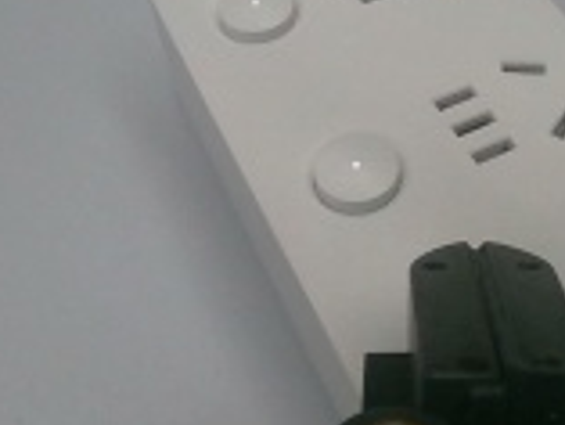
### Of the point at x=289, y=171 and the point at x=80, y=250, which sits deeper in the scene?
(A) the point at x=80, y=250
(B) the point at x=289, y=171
(A) the point at x=80, y=250

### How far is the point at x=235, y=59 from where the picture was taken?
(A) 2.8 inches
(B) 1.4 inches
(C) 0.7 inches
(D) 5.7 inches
(D) 5.7 inches

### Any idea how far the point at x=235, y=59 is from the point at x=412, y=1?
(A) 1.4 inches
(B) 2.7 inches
(A) 1.4 inches

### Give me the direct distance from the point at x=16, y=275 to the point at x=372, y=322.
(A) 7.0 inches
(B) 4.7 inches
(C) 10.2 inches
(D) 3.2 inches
(D) 3.2 inches

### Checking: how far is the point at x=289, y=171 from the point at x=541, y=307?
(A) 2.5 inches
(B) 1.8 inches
(A) 2.5 inches

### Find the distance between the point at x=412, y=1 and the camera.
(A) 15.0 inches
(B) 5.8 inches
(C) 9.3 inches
(B) 5.8 inches

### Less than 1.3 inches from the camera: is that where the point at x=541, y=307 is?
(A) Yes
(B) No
(B) No

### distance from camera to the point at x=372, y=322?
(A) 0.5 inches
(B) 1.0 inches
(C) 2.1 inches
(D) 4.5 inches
(D) 4.5 inches

